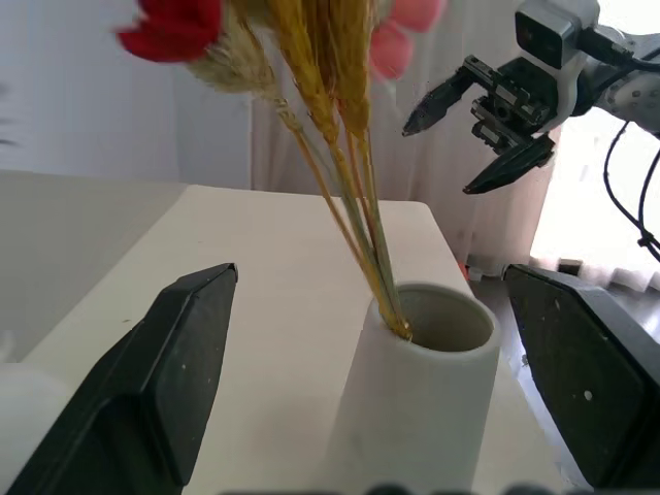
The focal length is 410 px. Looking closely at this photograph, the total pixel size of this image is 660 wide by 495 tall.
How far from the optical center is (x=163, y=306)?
0.072 metres

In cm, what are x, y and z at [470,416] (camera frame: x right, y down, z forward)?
(6.2, 7.4, 17.9)

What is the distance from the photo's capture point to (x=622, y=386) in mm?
62

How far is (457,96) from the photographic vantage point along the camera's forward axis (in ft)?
1.094

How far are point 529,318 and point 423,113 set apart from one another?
0.901 ft

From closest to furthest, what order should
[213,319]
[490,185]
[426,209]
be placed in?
[213,319], [490,185], [426,209]

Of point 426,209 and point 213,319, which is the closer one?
point 213,319

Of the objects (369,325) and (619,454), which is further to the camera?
(369,325)

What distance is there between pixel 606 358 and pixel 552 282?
0.020m

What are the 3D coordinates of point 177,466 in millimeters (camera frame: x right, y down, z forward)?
(-25, 35, 65)

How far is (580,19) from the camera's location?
25.7 cm

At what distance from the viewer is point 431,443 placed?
0.177 meters

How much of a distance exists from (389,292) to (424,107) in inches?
8.76

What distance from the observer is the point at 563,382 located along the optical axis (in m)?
0.076

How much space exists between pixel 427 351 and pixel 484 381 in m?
0.034

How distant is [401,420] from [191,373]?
0.128 m

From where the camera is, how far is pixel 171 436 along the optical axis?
6.3 cm

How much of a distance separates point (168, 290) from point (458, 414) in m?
0.144

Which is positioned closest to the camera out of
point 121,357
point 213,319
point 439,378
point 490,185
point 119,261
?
point 121,357

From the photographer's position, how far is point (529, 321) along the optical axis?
0.294 feet

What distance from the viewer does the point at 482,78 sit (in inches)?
12.66

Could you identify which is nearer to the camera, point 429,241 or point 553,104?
point 553,104

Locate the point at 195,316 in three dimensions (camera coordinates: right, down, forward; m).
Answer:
(-0.024, 0.012, 0.073)
